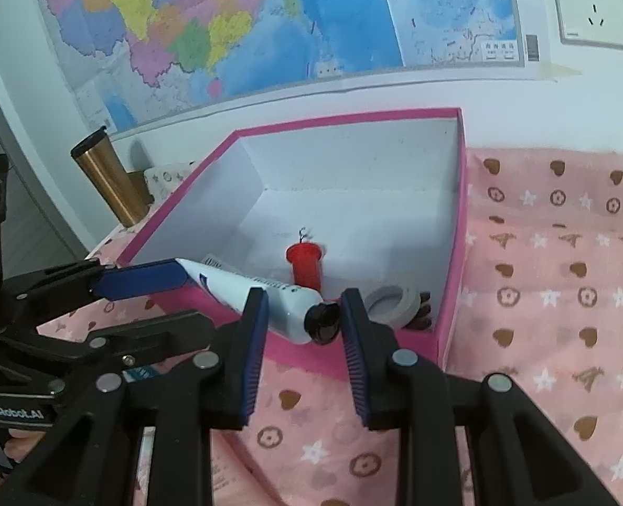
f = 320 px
Which object, the tape roll at (390, 302) or the surface at (497, 371), has more distance to the camera?
A: the surface at (497, 371)
B: the tape roll at (390, 302)
B
Compute the depth of the black cap at (322, 323) in camera coordinates.
A: 409 millimeters
B: 67 millimeters
C: 223 millimeters
D: 122 millimeters
D
Please report the distance between the lens and the surface at (509, 165).
A: 289 millimeters
B: 176 millimeters
C: 108 millimeters
D: 66 millimeters
A
Tell me the distance from the viewpoint to the gold tumbler at (109, 181).
A: 948 millimeters
B: 1783 millimeters
C: 3354 millimeters
D: 504 millimeters
D
Which has more distance from the camera: the surface at (240, 295) or the surface at (42, 66)?
A: the surface at (42, 66)
B: the surface at (240, 295)
A
Which one is closer up, the surface at (462, 67) or the surface at (302, 164)?
A: the surface at (462, 67)
B: the surface at (302, 164)
A
Does the surface at (206, 44) fall at a range of less than 720 millimeters from the camera?
A: No
B: Yes
B
Measure the straight-line distance from the black cap at (322, 323) to the tape roll at (390, 302).
A: 117 millimeters
B: 166 millimeters
B
